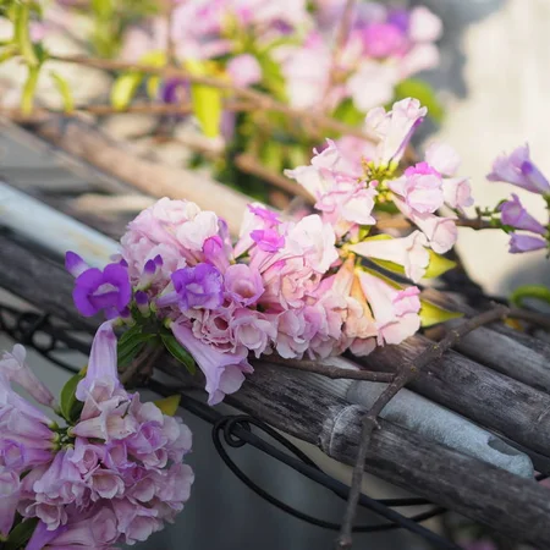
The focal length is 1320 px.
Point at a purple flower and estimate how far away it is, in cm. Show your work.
Position in the image: (213, 364)
Edge pixels: (174, 323), (237, 389)
Apparent size = sqrt((237 - 174)^2 + (389 - 323)^2) = 91 px
True size: about 6.3 cm
Distance from the camera = focal length * true size / apparent size = 1320 * 6.3 / 91 = 91.4 cm
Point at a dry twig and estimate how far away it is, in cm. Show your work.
Position in the image: (331, 370)
Edge pixels: (264, 359), (394, 379)
Apparent size = sqrt((394 - 264)^2 + (379 - 359)^2) = 132 px
True size: about 9.1 cm
Distance from the camera = focal length * true size / apparent size = 1320 * 9.1 / 132 = 91.0 cm
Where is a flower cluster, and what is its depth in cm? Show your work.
Position in the image: (290, 260)
Edge pixels: (81, 312), (469, 198)
Apparent size = sqrt((469 - 81)^2 + (312 - 198)^2) = 404 px
True size: about 28.5 cm
Distance from the camera = focal length * true size / apparent size = 1320 * 28.5 / 404 = 93.1 cm
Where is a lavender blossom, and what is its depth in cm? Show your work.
Position in the image: (100, 289)
Edge pixels: (67, 265), (127, 303)
Apparent size = sqrt((127 - 67)^2 + (303 - 265)^2) = 71 px
True size: about 4.8 cm
Distance from the camera = focal length * true size / apparent size = 1320 * 4.8 / 71 = 89.2 cm
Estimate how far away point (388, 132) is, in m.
0.96
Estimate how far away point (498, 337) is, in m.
1.02
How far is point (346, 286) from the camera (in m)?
0.96
